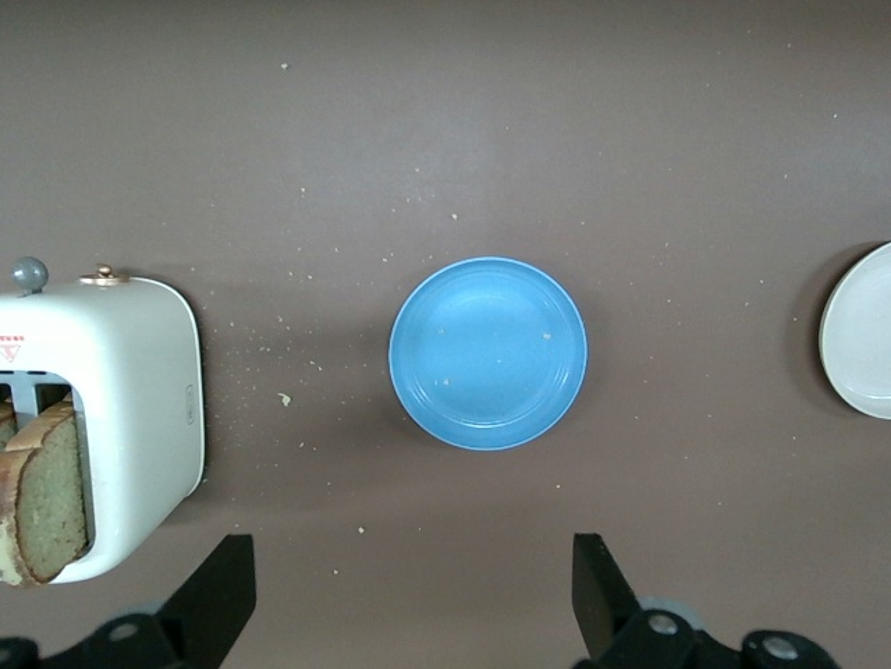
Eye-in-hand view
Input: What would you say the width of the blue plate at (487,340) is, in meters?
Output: 0.199 meters
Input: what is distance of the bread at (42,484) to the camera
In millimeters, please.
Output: 354 millimeters
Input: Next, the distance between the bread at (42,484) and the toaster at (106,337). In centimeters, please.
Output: 10.5 centimeters
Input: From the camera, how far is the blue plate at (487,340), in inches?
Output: 21.8 inches
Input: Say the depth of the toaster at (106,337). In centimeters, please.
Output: 39.0 centimeters
